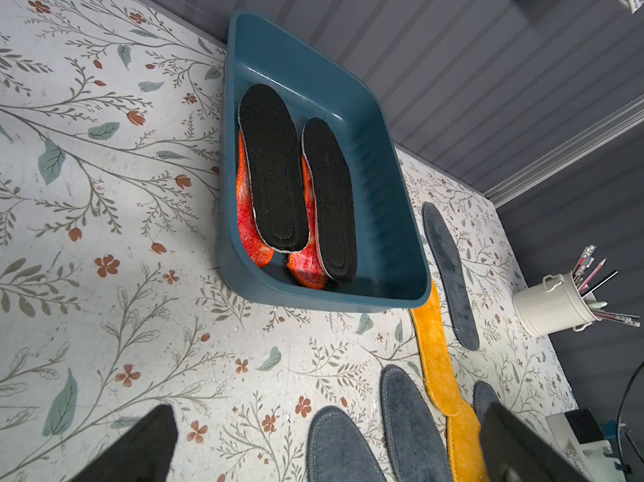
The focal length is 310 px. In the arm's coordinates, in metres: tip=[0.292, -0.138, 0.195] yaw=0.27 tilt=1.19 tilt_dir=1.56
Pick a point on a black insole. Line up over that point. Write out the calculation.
Black insole: at (264, 117)
Going straight down, the gripper lands at: (177, 457)
Offset right in the image ≈ 0.003 m
Offset up in the image ≈ 0.324 m
Image right, in the arm's axes = (cos(yaw), sin(yaw)) = (cos(0.27), sin(0.27)) = (0.964, 0.267)
Image up, in the arm's axes = (-sin(yaw), cos(yaw)) = (-0.267, 0.964)
Move = offset right × image right + offset up × image up = 0.003 × (0.964, 0.267) + 0.324 × (-0.267, 0.964) = (-0.084, 0.313) m
New position = tip + move = (0.292, -0.138) + (-0.084, 0.313) = (0.208, 0.175) m
Length of the move = √((-0.084)² + 0.313²) = 0.324 m
Lined up to begin with (within 0.02 m)? 0.324 ≥ 0.02, so no
